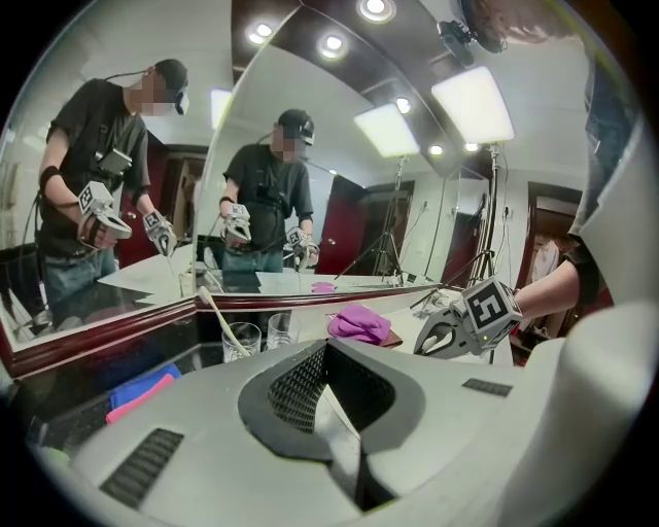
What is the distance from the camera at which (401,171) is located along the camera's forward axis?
3.152ft

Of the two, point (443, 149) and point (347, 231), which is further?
point (347, 231)

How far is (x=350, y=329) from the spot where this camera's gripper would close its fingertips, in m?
0.305

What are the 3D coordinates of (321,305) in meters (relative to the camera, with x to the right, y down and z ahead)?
(-0.006, 0.132, 0.455)

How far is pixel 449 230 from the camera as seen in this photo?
126.8cm

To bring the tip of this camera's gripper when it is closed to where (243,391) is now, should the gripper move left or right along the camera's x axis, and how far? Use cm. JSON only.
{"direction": "left", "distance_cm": 4.0}

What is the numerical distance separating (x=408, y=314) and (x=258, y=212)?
1012mm

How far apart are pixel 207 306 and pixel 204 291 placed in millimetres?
69

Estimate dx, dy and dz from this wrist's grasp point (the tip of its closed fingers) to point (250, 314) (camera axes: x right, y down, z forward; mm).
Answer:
(-186, 76, 235)

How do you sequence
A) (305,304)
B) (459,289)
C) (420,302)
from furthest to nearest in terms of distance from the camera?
(459,289) → (420,302) → (305,304)

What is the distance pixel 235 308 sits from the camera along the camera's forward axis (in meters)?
0.323

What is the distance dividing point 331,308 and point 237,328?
280 millimetres

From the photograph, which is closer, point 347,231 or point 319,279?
point 319,279

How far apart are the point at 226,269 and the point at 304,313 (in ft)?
2.251

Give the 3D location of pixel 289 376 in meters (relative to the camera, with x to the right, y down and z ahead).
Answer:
(-0.017, 0.058, 0.067)

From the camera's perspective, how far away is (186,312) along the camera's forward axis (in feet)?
0.820

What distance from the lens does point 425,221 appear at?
4.694ft

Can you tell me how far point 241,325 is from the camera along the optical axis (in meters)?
0.294

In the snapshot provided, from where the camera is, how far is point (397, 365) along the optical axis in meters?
0.064

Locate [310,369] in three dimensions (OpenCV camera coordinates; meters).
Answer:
(-0.008, 0.064, 0.081)

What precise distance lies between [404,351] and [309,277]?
754 millimetres

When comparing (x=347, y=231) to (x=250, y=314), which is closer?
(x=250, y=314)

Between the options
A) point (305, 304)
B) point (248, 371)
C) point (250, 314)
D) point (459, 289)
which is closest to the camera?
point (248, 371)

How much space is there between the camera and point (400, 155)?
0.924 m

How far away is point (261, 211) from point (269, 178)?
205 millimetres

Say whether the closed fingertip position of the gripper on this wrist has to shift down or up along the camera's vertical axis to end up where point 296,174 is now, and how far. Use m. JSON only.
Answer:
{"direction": "up", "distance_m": 0.617}

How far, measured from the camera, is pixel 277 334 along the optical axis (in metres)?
0.312
